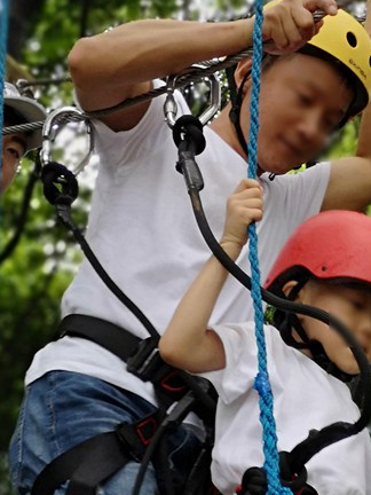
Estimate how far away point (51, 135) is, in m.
2.80
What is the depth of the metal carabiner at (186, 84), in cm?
279.9
